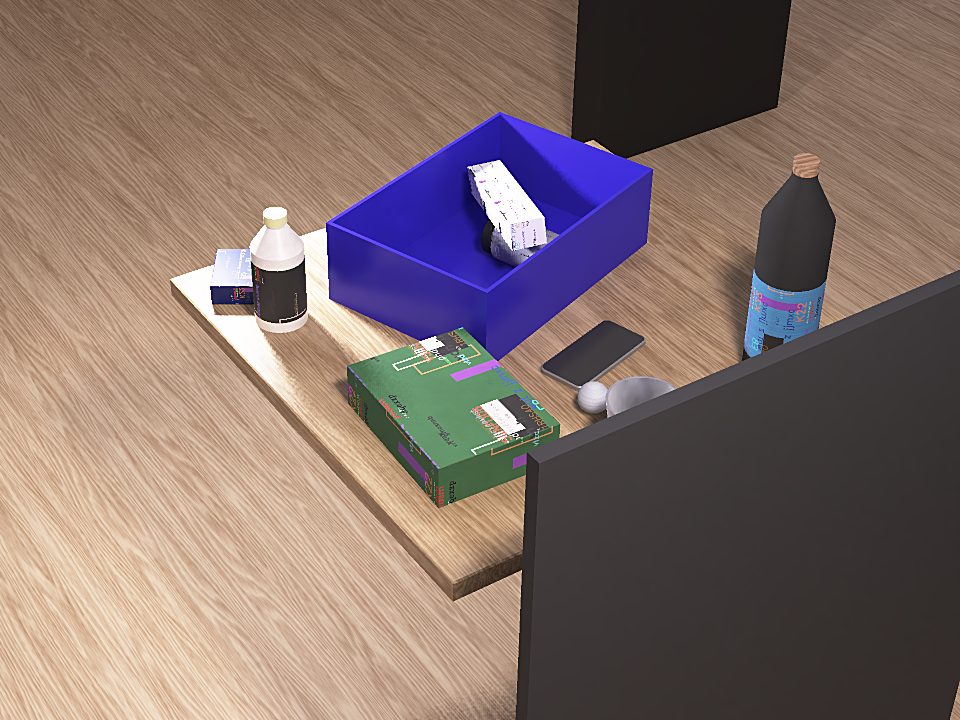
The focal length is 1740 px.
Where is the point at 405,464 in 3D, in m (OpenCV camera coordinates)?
(-0.087, 0.122, 2.035)

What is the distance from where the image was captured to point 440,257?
2.402 meters

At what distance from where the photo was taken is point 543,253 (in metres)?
2.208

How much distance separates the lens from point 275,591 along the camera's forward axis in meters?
2.892

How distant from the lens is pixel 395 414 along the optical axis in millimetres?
2029

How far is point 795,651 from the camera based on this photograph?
6.795ft

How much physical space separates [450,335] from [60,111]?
233.4cm

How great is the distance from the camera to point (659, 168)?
402.8 cm

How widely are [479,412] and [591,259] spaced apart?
380 mm

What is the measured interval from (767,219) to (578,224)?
0.964 ft

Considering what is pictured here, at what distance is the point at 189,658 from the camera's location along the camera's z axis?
108.97 inches

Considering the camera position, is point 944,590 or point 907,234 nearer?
point 944,590

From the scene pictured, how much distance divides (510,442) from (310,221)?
75.31 inches

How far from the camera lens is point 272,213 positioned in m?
2.189

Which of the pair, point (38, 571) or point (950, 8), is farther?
point (950, 8)

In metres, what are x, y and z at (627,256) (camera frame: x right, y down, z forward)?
(0.204, -0.143, 2.411)

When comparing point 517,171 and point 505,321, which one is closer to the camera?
point 505,321
